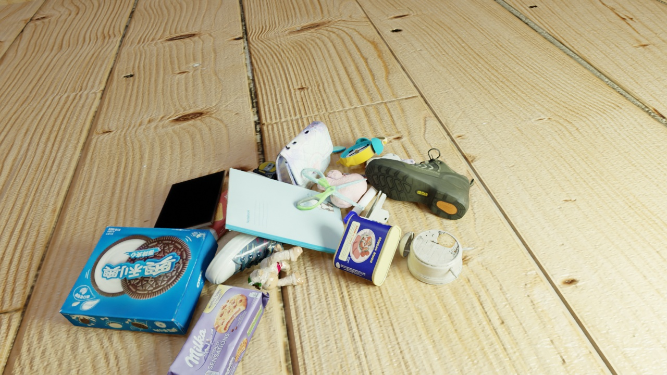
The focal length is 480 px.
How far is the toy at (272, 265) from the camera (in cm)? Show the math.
Opposite edges: (248, 283), (299, 274)
True span ~ 9.5 cm
Span in the image = sqrt((299 - 248)**2 + (283 - 274)**2) = 52 px
Depth = focal length * true span / span in the image = 480 * 9.5 / 52 = 87.7 cm
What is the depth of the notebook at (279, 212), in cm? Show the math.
Opposite edges: (227, 197), (343, 225)
True span ~ 24.4 cm
Span in the image = sqrt((343 - 227)**2 + (225 - 197)**2) = 119 px
Depth = focal length * true span / span in the image = 480 * 24.4 / 119 = 98.4 cm
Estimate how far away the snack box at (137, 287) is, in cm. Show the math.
Opposite edges: (60, 311), (214, 233)
True span ~ 33.0 cm
Span in the image = sqrt((214 - 60)**2 + (311 - 233)**2) = 173 px
Depth = focal length * true span / span in the image = 480 * 33.0 / 173 = 91.6 cm
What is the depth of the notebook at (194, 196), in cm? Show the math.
Opposite edges: (154, 226), (224, 171)
True span ~ 20.2 cm
Span in the image = sqrt((224 - 154)**2 + (226 - 171)**2) = 89 px
Depth = focal length * true span / span in the image = 480 * 20.2 / 89 = 108.9 cm
